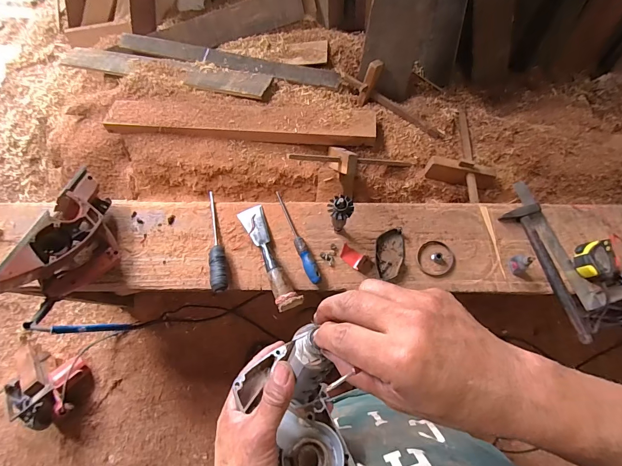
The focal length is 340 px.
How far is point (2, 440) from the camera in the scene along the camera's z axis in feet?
4.127

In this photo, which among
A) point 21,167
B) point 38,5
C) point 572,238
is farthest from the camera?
point 38,5

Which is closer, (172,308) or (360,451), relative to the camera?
(360,451)

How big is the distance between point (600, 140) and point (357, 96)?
0.745m

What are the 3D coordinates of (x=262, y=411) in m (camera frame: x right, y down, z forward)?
(-0.041, 0.151, 0.287)

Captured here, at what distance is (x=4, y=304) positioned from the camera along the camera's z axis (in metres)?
1.362

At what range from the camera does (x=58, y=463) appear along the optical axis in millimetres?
1228

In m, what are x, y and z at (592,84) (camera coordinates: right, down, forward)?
(0.944, -0.499, 1.138)

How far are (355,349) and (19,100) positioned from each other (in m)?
1.993

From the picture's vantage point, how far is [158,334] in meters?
1.324

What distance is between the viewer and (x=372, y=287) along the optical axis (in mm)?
259

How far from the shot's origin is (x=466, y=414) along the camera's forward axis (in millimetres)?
214

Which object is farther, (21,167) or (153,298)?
(21,167)

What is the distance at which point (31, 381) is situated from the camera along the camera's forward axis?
1.139 meters

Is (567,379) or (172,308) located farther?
(172,308)

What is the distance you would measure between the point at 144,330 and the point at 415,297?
1359mm

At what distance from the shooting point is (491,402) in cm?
21.4

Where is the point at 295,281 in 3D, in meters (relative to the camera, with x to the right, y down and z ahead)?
(-0.034, 0.104, 0.724)

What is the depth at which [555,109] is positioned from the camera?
104.7cm

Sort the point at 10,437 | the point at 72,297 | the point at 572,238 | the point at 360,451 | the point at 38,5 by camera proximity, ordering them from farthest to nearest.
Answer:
the point at 38,5, the point at 10,437, the point at 72,297, the point at 572,238, the point at 360,451

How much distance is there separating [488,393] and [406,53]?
0.977m

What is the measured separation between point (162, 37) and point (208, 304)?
972mm

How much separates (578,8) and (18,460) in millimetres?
2433
